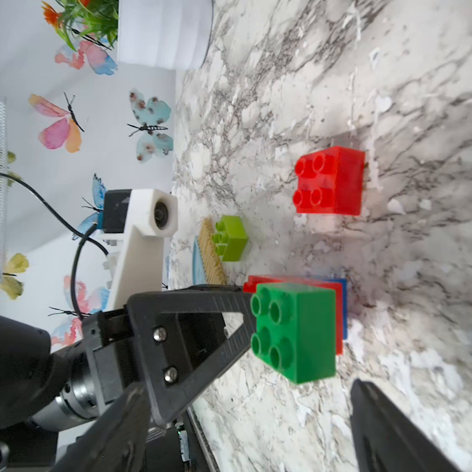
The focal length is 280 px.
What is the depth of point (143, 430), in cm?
9.7
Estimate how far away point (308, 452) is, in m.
0.182
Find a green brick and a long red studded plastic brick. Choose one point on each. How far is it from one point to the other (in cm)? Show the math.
Green brick: pixel (292, 342), depth: about 10.5 cm
Long red studded plastic brick: pixel (328, 170), depth: about 14.3 cm
Offset across the image: about 7.3 cm
Depth offset = 14.3 - 10.5 = 3.8 cm
Distance = sqrt(offset across the image^2 + depth offset^2) = sqrt(7.3^2 + 3.8^2) = 8.2 cm
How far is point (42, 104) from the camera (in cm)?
56.9
